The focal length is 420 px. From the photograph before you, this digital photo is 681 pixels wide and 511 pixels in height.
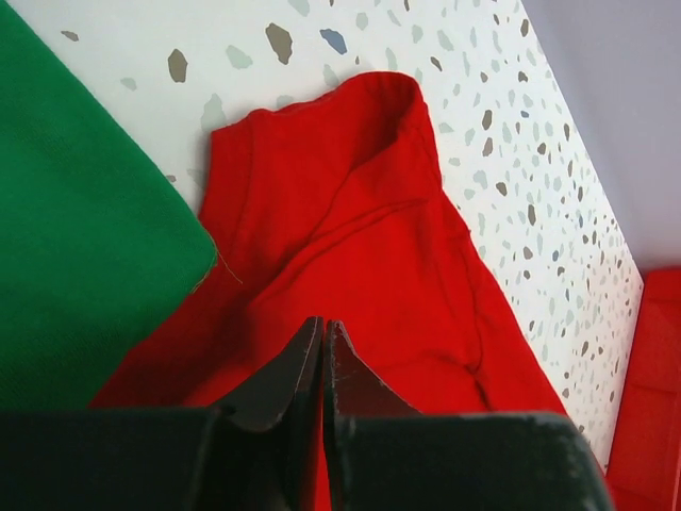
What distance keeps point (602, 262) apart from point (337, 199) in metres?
0.466

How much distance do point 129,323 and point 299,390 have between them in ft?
0.196

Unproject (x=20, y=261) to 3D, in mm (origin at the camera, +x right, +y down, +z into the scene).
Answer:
(-77, 1, 97)

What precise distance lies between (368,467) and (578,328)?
0.539 meters

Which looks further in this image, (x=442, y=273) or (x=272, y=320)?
(x=442, y=273)

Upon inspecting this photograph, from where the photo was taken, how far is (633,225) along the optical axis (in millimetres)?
624

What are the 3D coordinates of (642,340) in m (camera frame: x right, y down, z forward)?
(0.455, 0.125, 0.634)

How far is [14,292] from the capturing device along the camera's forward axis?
0.095 metres

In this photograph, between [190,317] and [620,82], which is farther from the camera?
[620,82]

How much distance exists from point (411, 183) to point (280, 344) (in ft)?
0.414

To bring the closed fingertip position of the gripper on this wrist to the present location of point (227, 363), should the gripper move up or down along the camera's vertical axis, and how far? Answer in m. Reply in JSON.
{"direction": "down", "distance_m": 0.020}

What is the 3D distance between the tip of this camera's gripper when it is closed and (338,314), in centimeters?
7.2

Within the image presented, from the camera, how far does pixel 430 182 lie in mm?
264

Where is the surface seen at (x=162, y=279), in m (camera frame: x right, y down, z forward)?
(-0.055, 0.006, 0.124)

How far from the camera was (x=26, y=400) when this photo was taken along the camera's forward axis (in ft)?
0.310

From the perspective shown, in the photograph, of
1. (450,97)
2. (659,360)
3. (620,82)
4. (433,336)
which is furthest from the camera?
(659,360)

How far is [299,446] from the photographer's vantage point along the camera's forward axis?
6.3 cm

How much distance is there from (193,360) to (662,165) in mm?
594

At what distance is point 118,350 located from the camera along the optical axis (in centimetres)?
11.4

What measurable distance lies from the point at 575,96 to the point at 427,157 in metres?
0.317

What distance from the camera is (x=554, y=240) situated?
0.440m

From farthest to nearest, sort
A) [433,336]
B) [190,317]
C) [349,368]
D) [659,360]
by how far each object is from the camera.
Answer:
[659,360] > [433,336] > [190,317] > [349,368]

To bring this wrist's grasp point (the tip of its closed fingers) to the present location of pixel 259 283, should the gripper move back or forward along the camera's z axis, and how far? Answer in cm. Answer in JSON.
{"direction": "forward", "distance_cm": 4.4}

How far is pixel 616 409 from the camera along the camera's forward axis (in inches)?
23.59

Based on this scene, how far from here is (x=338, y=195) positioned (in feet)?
0.747

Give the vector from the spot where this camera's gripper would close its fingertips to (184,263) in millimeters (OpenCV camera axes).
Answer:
(-43, -23, -18)

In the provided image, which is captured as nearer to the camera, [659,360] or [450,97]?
[450,97]
